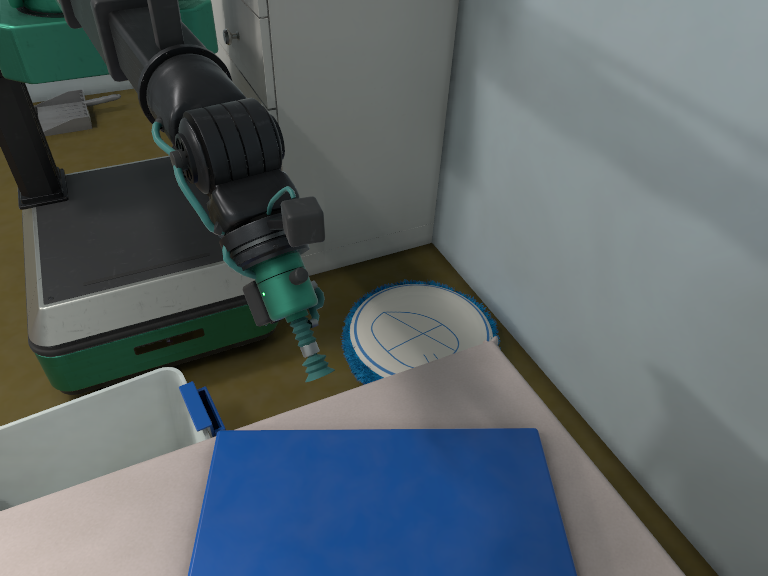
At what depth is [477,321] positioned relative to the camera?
1356 mm

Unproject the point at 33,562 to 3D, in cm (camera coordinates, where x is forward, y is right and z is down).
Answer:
(60.0, -35.5, 27.8)

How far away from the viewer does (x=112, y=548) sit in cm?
61.4

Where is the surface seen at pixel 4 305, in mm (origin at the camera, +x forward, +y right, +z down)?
(1448, -927, 43)

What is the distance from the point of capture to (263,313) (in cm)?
47.3

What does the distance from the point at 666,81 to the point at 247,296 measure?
71.1cm

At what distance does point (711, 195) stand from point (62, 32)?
3.285 ft

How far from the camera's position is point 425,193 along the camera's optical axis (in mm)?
1570

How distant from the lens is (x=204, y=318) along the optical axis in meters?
1.224

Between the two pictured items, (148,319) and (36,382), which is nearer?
(148,319)

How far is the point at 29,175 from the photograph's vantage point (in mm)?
1294

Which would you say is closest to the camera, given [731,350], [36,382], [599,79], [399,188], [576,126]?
[731,350]

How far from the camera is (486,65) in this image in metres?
1.243

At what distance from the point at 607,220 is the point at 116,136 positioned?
5.752ft

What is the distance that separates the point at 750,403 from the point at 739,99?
1.427 feet

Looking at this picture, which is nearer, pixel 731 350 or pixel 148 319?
pixel 731 350

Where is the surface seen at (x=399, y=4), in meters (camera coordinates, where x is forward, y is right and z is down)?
(1.214, 0.032, -0.581)

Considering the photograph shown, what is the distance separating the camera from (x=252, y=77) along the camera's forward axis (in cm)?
128.1

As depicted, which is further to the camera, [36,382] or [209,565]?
[36,382]

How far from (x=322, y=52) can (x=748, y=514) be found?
3.681ft

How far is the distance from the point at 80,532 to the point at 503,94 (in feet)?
3.437

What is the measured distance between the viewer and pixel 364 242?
1584mm

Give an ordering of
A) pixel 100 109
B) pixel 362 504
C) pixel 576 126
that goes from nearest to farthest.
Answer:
pixel 362 504, pixel 576 126, pixel 100 109
